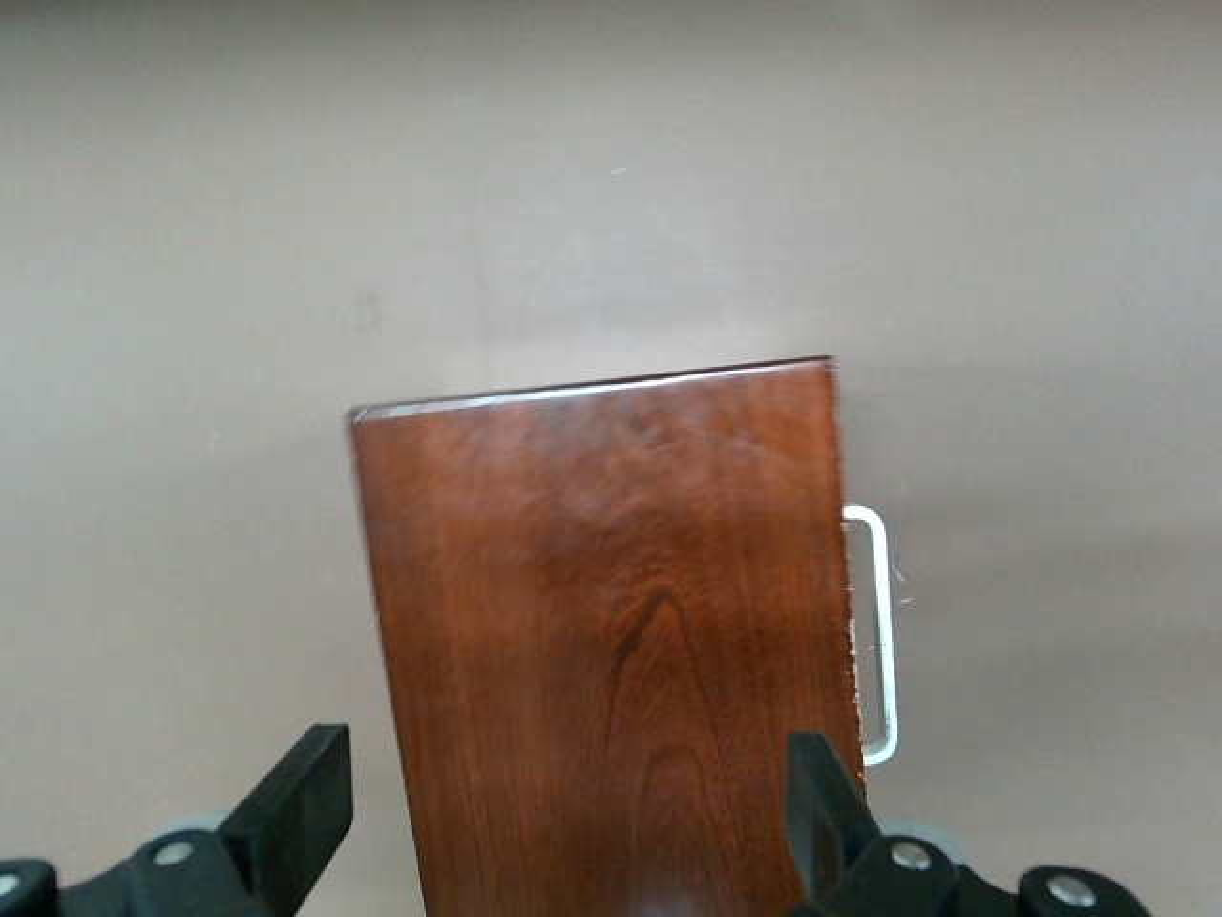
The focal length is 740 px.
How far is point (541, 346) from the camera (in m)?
0.586
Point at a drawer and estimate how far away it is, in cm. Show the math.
Pixel: (613, 648)
Endpoints: (390, 682), (849, 632)
Span in pixels = √((849 − 390)² + (682 − 632)²) = 462 px
Physical span ≈ 25.1 cm
Distance = focal length × physical span / span in pixels = 740 × 25.1 / 462 = 40.2 cm
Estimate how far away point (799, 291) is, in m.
0.573
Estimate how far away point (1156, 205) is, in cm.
55.4
